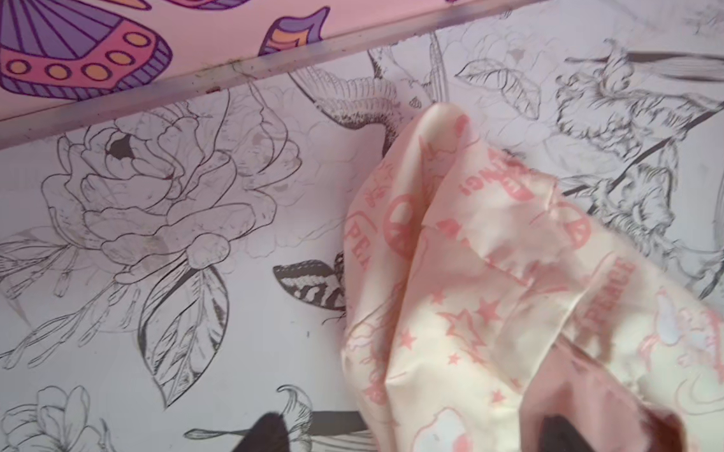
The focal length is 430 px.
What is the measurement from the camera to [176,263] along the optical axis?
255mm

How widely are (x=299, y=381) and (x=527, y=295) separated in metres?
0.128

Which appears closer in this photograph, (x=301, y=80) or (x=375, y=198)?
(x=375, y=198)

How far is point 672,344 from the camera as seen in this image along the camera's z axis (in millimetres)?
223

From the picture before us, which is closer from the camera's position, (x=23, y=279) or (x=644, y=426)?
(x=644, y=426)

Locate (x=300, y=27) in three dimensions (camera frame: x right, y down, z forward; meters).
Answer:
(-0.042, -0.131, 0.301)

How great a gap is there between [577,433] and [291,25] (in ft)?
0.944

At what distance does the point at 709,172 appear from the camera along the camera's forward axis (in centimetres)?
28.4

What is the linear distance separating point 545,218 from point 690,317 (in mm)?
115

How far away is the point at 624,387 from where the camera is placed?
0.216m

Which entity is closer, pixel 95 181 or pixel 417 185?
pixel 417 185

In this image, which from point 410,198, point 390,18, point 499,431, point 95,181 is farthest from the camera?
point 390,18

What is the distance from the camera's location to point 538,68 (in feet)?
0.989

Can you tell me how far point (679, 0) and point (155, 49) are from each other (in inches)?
16.18

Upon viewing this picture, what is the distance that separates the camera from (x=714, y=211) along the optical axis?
0.906ft

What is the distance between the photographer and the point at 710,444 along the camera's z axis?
21.3 cm

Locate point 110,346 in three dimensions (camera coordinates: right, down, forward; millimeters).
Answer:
(-126, 57, 243)

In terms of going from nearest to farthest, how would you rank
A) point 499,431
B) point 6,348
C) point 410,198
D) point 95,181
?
point 499,431
point 410,198
point 6,348
point 95,181

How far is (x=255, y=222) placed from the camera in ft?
0.862

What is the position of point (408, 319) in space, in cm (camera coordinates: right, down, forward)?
(2.1, 3.8, 18.8)

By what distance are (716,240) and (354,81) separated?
27.3 cm

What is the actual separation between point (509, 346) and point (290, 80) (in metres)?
0.207

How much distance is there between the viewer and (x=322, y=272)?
0.256m
